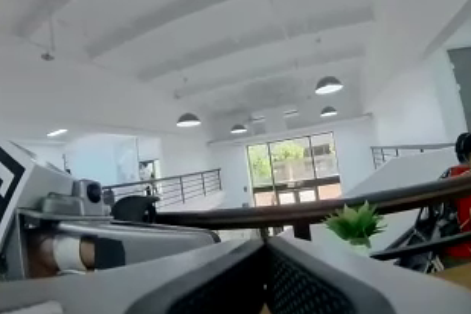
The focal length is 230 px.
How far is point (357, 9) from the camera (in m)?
4.165
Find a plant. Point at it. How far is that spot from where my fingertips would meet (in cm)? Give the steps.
Where the fingertips would meet: pixel (255, 236), depth: about 10.7 cm
Plant: pixel (354, 224), depth: about 60.1 cm
Ahead = object depth - fingertip depth = 60.1 - 10.7 = 49.4 cm
Right of the fingertips: about 24.4 cm
Down from the fingertips: about 22.2 cm
Straight-line distance = sqrt(ahead^2 + right^2 + down^2) = sqrt(49.4^2 + 24.4^2 + 22.2^2) = 59.4 cm
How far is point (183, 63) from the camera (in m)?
5.092
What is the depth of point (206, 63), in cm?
524.1
